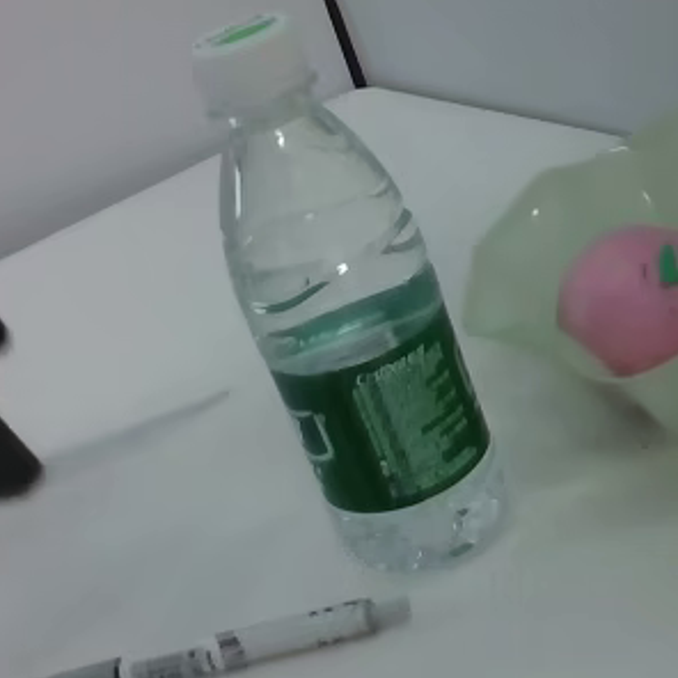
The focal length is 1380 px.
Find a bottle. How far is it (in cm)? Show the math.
Location: (335, 287)
Endpoints: (232, 25), (447, 563)
Span in pixels = √((447 - 232)² + (563 - 25)²) = 579 px
True span ≈ 18.1 cm
Distance = focal length × true span / span in pixels = 1380 × 18.1 / 579 = 43.1 cm
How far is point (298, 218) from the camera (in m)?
0.399
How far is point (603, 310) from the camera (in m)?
0.475
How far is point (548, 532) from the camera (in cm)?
45.9
